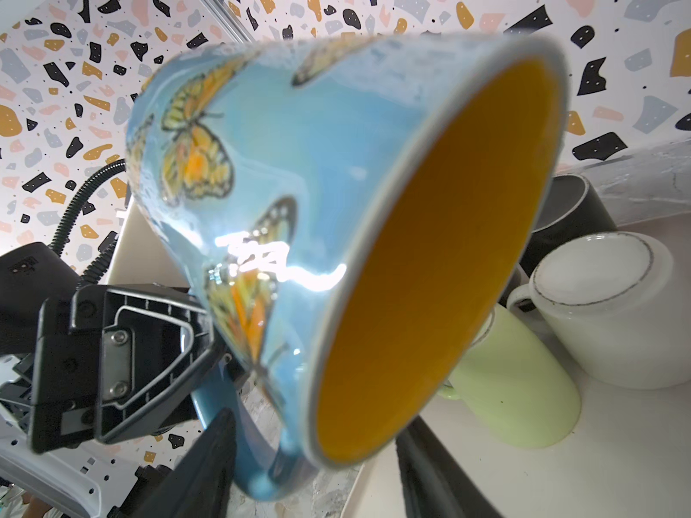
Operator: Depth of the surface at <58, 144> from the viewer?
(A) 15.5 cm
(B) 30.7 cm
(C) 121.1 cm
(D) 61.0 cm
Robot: D
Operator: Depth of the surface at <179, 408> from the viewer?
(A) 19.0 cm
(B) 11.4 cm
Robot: B
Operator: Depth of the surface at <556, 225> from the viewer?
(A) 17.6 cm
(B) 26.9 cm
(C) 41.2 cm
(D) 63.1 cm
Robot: B
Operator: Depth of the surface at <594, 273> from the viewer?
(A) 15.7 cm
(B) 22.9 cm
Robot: B
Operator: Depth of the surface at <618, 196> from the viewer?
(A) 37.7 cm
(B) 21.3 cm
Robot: A
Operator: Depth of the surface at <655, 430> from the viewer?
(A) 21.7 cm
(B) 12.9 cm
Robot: A
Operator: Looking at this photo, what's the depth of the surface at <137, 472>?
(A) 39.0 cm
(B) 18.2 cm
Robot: A
